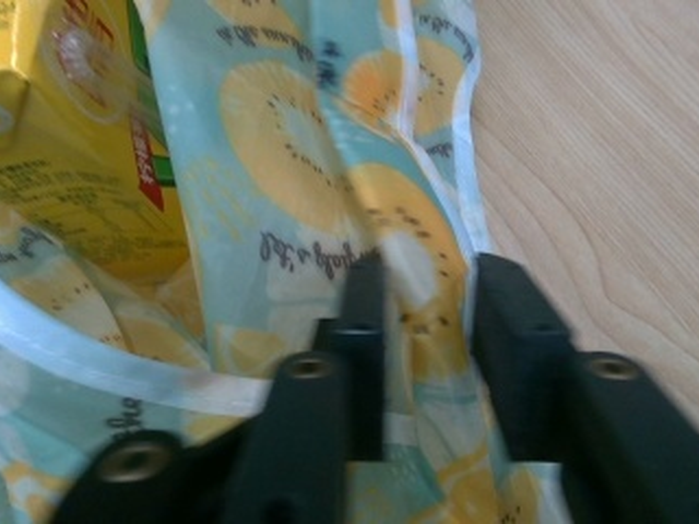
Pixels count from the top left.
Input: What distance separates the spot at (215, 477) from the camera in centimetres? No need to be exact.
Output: 6 centimeters
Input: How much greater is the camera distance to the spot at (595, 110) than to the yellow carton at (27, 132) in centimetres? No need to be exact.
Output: 9 centimeters
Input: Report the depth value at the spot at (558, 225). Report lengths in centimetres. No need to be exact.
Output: 18 centimeters
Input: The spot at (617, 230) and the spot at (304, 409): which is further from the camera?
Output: The spot at (617, 230)
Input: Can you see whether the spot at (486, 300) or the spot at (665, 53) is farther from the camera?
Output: The spot at (665, 53)
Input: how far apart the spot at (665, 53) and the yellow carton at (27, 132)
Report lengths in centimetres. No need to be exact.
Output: 25 centimeters
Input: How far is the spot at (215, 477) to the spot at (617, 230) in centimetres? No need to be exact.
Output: 17 centimeters
